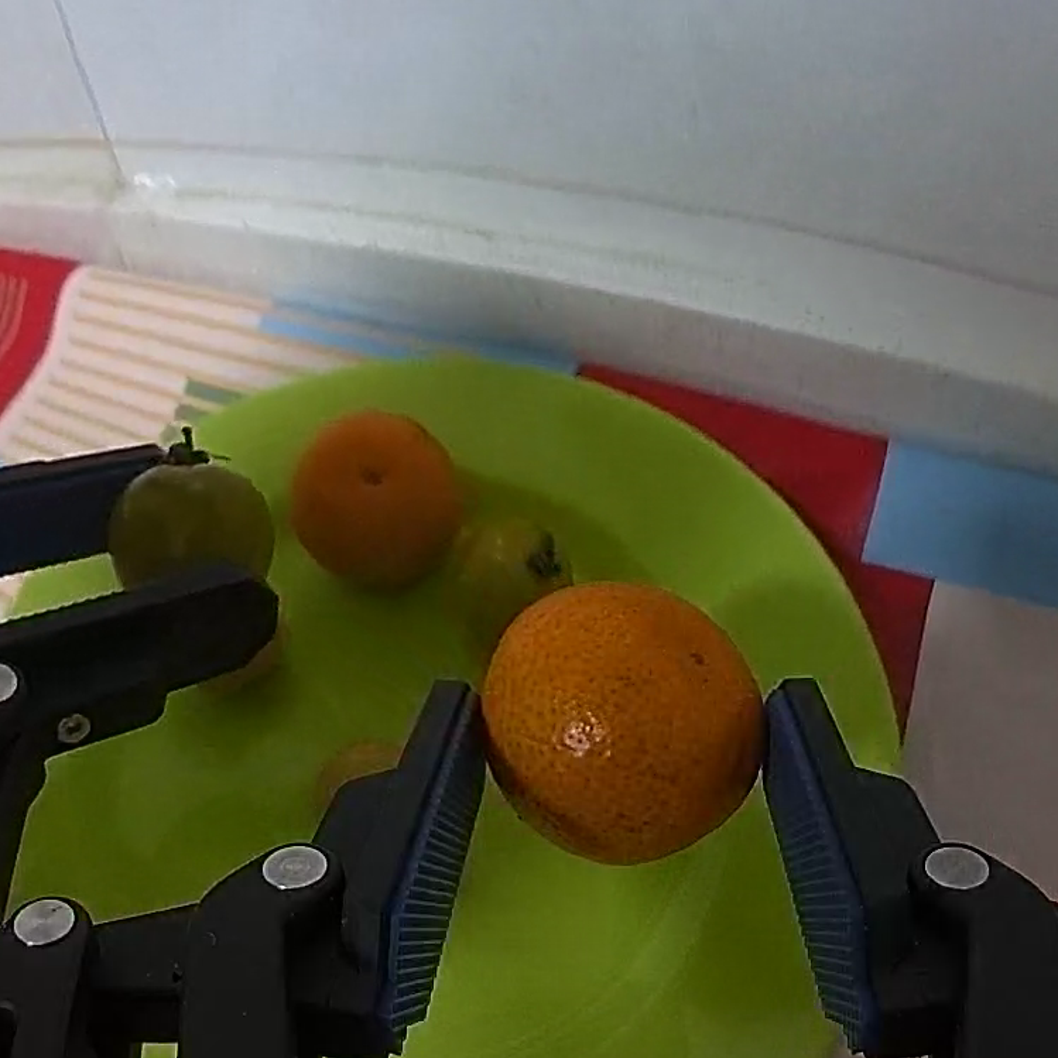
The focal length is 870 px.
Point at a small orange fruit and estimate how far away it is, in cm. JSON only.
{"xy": [622, 705], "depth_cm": 10.6}
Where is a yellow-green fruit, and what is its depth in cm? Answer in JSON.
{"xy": [504, 558], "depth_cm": 18.3}
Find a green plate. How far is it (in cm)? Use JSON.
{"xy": [622, 1030], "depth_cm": 13.8}
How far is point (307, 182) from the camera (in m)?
0.241
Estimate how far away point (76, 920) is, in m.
0.061
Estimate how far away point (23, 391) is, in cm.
25.9
